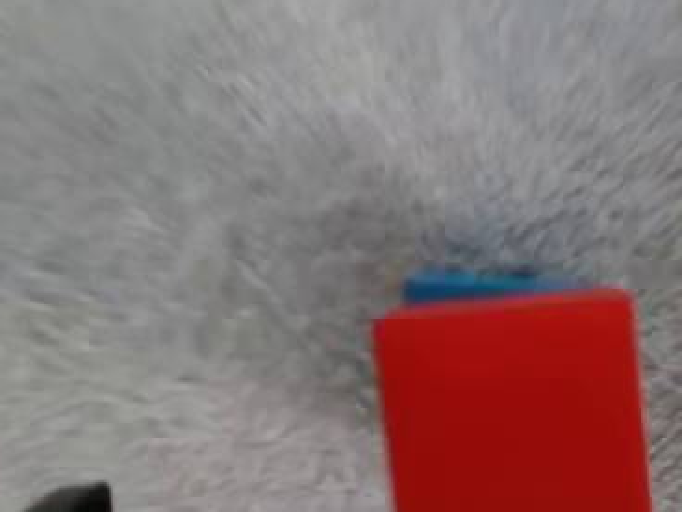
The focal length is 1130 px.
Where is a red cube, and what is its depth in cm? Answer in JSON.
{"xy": [512, 396], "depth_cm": 17.8}
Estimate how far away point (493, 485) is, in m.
0.179
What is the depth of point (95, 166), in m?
0.227
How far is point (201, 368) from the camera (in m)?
0.233
